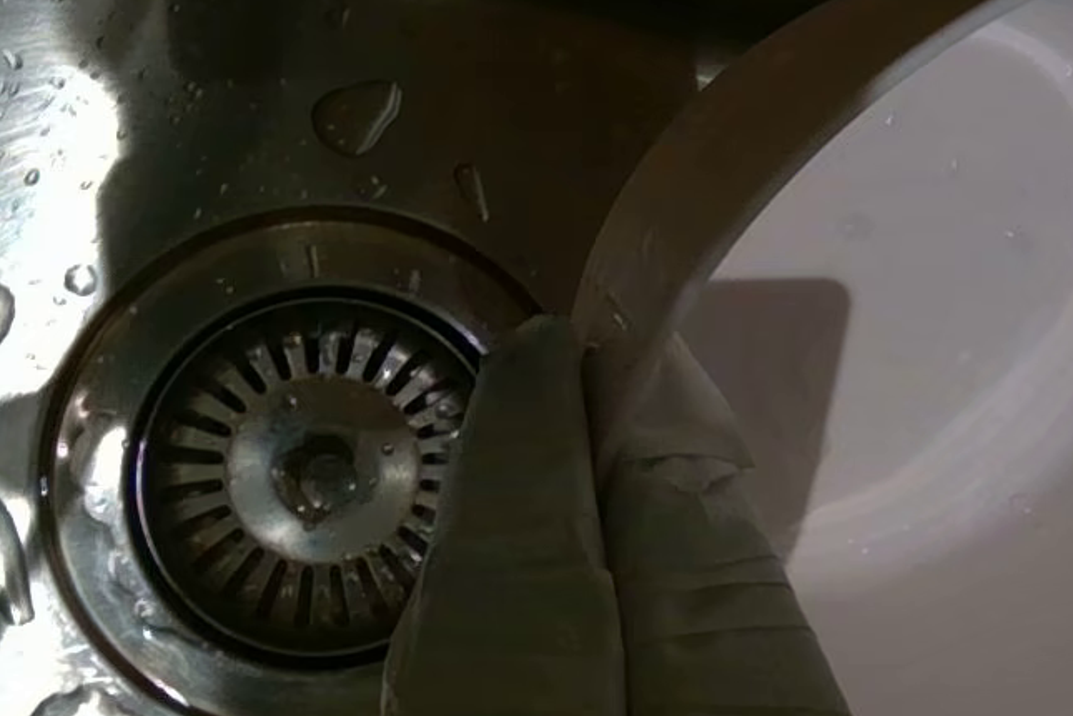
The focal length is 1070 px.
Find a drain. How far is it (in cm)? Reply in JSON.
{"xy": [295, 455], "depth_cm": 23.4}
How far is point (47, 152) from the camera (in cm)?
20.7
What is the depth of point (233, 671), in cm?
23.5
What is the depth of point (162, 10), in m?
0.208
